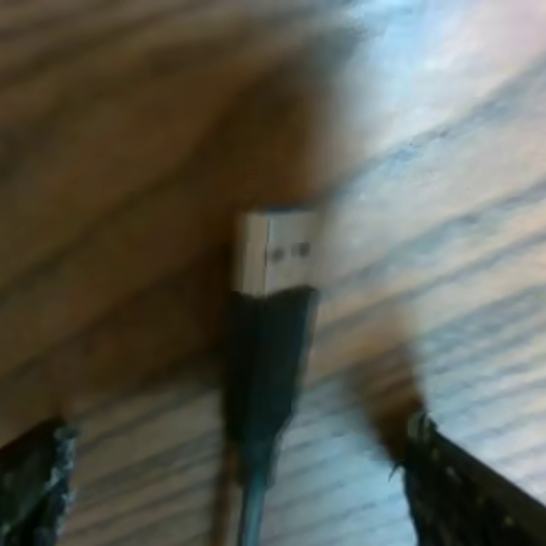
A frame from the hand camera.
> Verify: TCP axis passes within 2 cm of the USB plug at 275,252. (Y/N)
N
